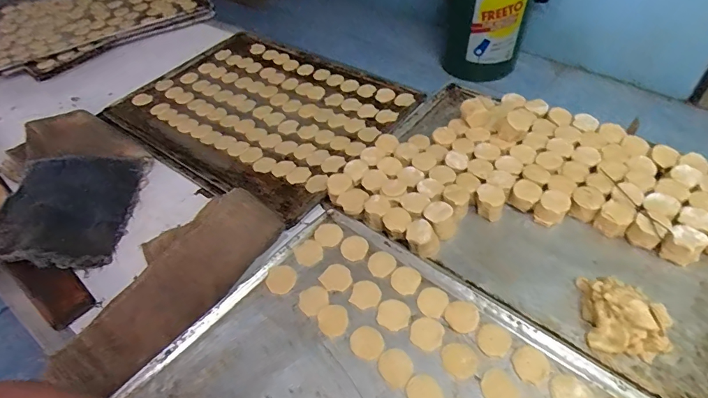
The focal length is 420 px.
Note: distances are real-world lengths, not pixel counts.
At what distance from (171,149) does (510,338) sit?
529 mm

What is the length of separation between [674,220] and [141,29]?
0.988 metres

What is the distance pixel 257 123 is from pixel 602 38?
6.610 feet

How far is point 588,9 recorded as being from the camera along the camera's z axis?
1.992m

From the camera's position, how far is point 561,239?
1.616 feet

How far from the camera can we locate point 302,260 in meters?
0.466

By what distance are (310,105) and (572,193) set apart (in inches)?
16.57

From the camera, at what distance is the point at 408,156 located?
567mm

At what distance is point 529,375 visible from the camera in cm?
36.6

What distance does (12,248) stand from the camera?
494 millimetres

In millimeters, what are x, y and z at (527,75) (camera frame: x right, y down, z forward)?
(881, -629, 2153)

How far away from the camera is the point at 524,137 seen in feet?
1.872

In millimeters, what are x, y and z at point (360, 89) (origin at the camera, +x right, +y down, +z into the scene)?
(11, -187, 722)

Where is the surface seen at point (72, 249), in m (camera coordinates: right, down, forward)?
(-0.341, 0.061, 0.513)

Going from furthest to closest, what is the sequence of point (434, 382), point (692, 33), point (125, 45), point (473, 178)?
1. point (692, 33)
2. point (125, 45)
3. point (473, 178)
4. point (434, 382)

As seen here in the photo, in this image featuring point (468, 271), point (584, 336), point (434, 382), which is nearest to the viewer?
point (434, 382)

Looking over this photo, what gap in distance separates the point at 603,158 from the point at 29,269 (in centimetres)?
70.7

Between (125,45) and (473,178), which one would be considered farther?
(125,45)

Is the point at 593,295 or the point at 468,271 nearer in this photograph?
the point at 593,295

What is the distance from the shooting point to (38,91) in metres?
0.808

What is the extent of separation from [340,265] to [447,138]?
24.2 centimetres

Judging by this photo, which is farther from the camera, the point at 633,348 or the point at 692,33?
the point at 692,33

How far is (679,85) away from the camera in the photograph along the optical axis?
1.917 metres
